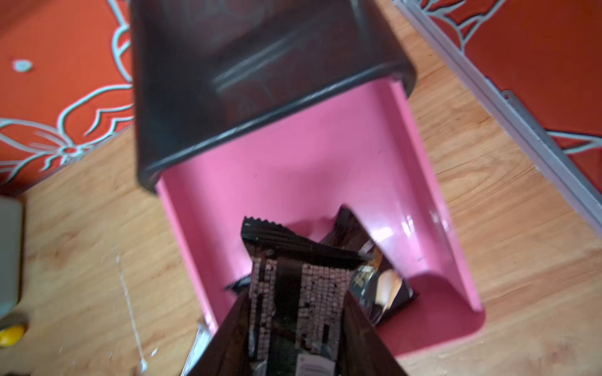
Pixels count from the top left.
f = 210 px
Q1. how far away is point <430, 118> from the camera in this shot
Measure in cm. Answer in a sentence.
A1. Point <430, 118> lies at roughly 28.5 centimeters from the camera.

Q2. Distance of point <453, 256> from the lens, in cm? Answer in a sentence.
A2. Measured from the camera, point <453, 256> is 13.0 centimeters away.

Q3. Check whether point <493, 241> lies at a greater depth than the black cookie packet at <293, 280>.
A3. yep

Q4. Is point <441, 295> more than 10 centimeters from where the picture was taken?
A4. yep

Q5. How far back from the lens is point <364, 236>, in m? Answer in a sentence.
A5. From where the picture was taken, point <364, 236> is about 0.148 meters away.

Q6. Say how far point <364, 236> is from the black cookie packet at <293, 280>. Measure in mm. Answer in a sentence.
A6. The distance from point <364, 236> to the black cookie packet at <293, 280> is 87 millimeters.

